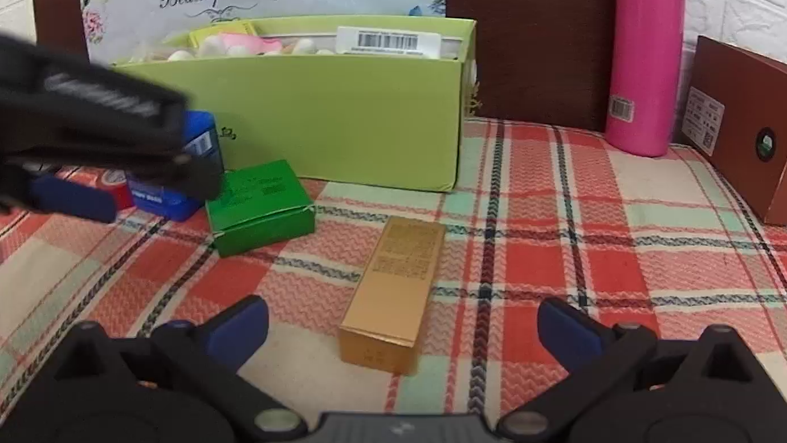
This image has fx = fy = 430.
Operator: Of the gold carton and the lime-green open box located at 343,117, which is a longer way from the camera?
Robot: The lime-green open box.
Operator: Which has the lower depth value, the small green box located at 261,206 or the pink flask?
Robot: The small green box.
Operator: Find the true width of the gold carton. Give it in mm.
Robot: 31 millimetres.
